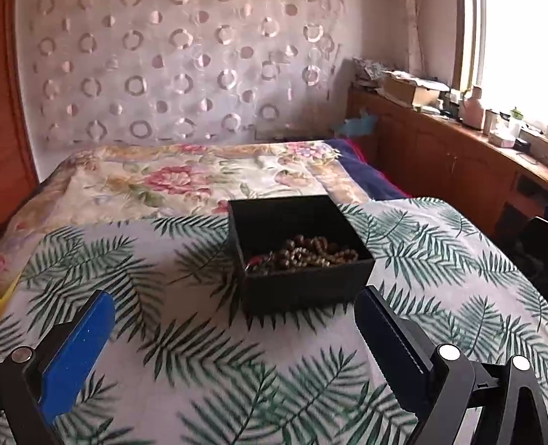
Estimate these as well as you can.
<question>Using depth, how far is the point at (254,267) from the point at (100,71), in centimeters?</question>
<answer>198.1cm</answer>
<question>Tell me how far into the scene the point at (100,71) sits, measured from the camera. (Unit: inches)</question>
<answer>61.6in</answer>
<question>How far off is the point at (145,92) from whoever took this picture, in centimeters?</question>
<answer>174.8cm</answer>
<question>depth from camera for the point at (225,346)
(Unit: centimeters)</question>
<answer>24.6cm</answer>
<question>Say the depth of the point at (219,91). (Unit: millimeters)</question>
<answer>1913mm</answer>
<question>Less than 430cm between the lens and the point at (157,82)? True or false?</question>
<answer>True</answer>
